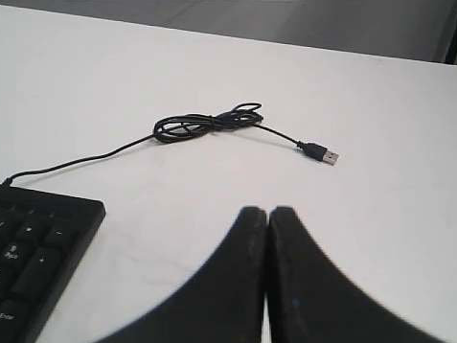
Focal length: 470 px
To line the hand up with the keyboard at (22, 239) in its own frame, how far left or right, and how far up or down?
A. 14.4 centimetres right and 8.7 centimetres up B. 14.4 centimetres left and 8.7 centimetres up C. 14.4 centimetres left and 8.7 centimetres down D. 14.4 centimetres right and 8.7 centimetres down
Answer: C
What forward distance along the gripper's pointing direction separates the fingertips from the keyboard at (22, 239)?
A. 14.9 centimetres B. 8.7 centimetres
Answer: A
